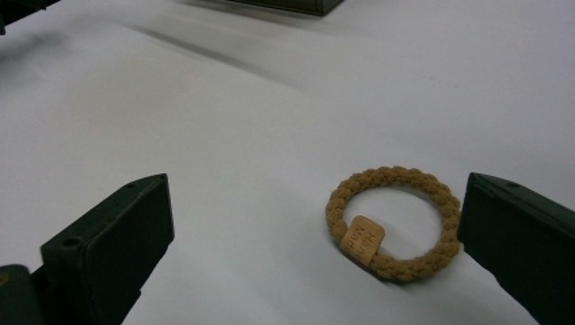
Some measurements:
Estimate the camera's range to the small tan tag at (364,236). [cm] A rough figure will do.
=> roughly 12cm
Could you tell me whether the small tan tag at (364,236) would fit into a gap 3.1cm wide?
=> yes
